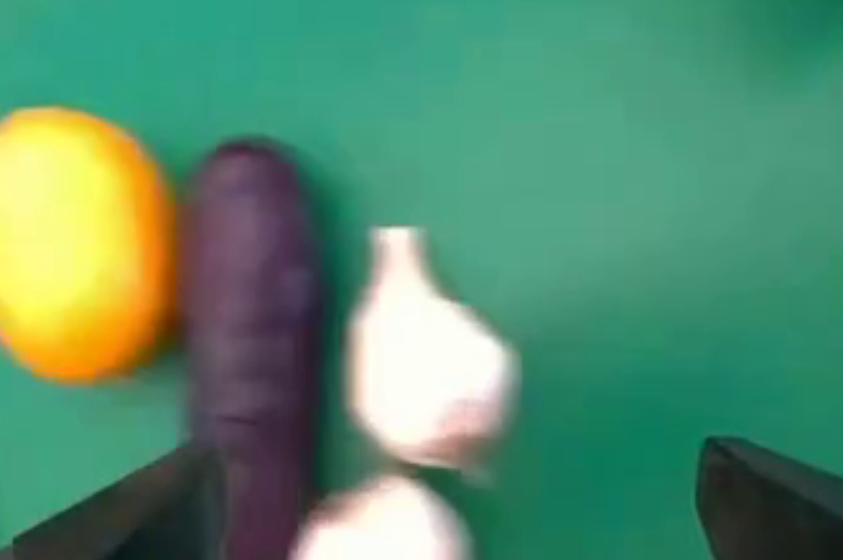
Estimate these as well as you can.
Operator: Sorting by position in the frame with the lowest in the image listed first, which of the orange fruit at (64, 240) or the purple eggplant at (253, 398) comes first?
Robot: the purple eggplant
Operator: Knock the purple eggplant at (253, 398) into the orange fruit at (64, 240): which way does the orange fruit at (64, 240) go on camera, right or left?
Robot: left
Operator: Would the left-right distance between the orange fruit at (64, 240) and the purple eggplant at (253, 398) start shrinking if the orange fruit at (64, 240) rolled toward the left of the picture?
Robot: no
